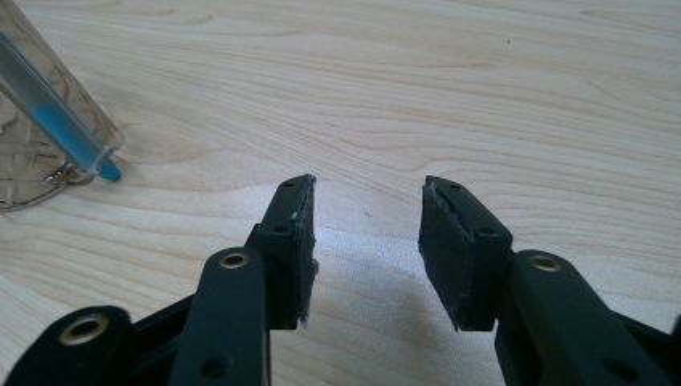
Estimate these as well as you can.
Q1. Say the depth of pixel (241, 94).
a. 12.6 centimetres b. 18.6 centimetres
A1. b. 18.6 centimetres

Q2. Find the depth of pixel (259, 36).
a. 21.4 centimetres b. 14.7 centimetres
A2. a. 21.4 centimetres

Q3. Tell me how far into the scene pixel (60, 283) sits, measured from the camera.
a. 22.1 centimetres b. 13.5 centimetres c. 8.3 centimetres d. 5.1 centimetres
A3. b. 13.5 centimetres

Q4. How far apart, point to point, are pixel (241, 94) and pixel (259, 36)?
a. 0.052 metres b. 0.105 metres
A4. a. 0.052 metres

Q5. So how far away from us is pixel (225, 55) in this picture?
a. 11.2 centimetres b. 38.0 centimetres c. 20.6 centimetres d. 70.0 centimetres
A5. c. 20.6 centimetres

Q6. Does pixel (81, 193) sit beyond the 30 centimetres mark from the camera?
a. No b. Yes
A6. a. No

